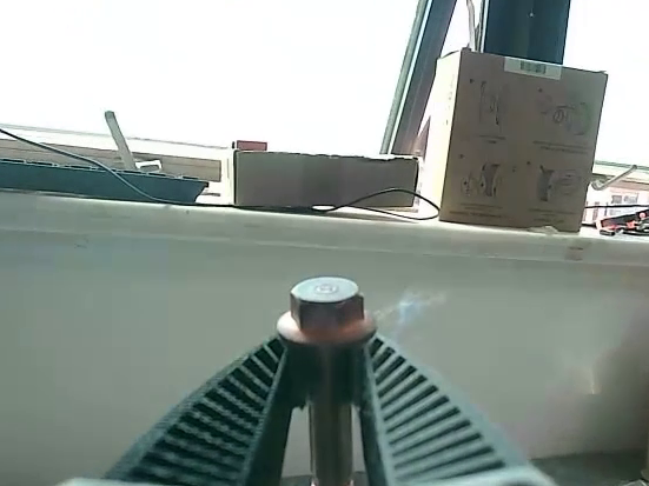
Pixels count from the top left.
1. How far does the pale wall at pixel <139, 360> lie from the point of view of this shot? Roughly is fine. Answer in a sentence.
It's 48 cm away.
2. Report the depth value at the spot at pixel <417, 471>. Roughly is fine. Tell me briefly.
About 8 cm from the camera.
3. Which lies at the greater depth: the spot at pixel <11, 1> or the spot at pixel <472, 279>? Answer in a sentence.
It would be the spot at pixel <11, 1>.
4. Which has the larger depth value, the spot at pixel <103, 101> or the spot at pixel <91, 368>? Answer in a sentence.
The spot at pixel <103, 101> is more distant.
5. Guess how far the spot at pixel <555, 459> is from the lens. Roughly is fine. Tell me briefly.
62 cm, roughly.
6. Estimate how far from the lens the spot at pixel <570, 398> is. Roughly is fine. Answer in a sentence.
It's roughly 62 cm from the lens.
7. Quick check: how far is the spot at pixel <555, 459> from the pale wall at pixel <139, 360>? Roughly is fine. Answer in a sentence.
It's about 48 cm.
